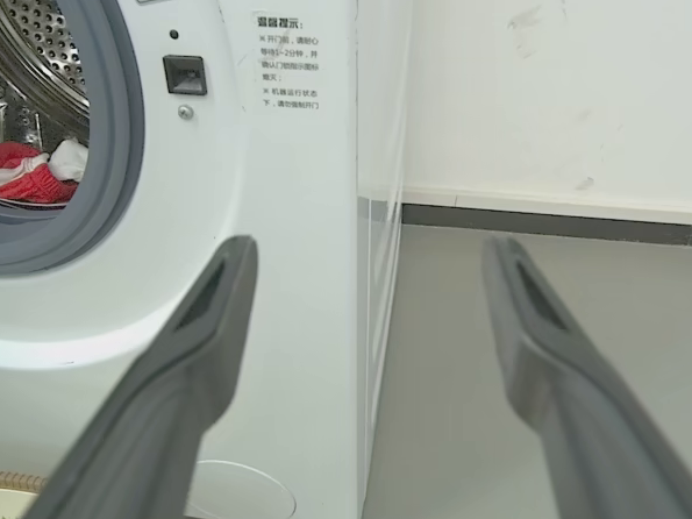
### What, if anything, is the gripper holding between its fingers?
Nothing; it is empty.

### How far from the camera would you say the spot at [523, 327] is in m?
0.090

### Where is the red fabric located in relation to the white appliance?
The red fabric is inside the drum of the white appliance.

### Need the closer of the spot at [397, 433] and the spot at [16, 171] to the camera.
spot at [16, 171]

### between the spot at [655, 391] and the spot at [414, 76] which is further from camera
spot at [414, 76]

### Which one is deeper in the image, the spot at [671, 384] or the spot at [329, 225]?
spot at [671, 384]

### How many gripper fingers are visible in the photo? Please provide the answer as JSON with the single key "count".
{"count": 2}

